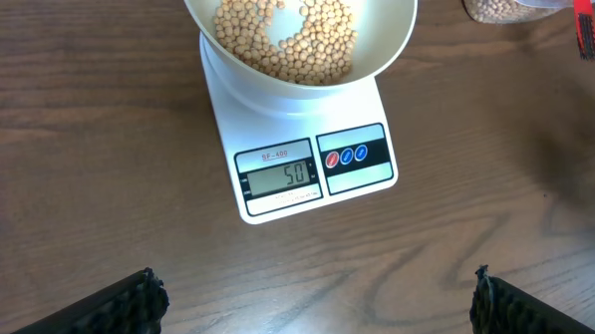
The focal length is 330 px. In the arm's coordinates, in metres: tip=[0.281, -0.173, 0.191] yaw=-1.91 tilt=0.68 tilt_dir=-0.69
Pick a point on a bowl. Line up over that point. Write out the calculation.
Bowl: at (384, 16)
Where the gripper would land: (259, 256)
Gap right in the picture: about 0.084 m
Gap up in the picture: about 0.191 m
Picture right, in the arm's axes = (cos(yaw), sin(yaw)) = (cos(-1.91), sin(-1.91)) = (-0.333, -0.943)
Picture up, in the arm's axes = (-sin(yaw), cos(yaw)) = (0.943, -0.333)
Move = gap right * picture right + gap up * picture up = 0.084 * (-0.333, -0.943) + 0.191 * (0.943, -0.333) = (0.152, -0.143) m
New position = tip + move = (0.281, -0.173) + (0.152, -0.143) = (0.433, -0.316) m
Length of the move = sqrt(0.152^2 + (-0.143)^2) = 0.209 m
Lined up already (within 0.02 m)? 0.209 >= 0.02, so no
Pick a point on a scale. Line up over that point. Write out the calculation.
Scale: at (309, 151)
Where the gripper would land: (259, 256)
Gap right in the picture: about 0.039 m
Gap up in the picture: about 0.091 m
Picture right, in the arm's axes = (cos(yaw), sin(yaw)) = (cos(-1.91), sin(-1.91)) = (-0.333, -0.943)
Picture up, in the arm's axes = (-sin(yaw), cos(yaw)) = (0.943, -0.333)
Move = gap right * picture right + gap up * picture up = 0.039 * (-0.333, -0.943) + 0.091 * (0.943, -0.333) = (0.073, -0.067) m
New position = tip + move = (0.281, -0.173) + (0.073, -0.067) = (0.354, -0.240) m
Length of the move = sqrt(0.073^2 + (-0.067)^2) = 0.099 m
Lined up already (within 0.02 m)? 0.099 >= 0.02, so no
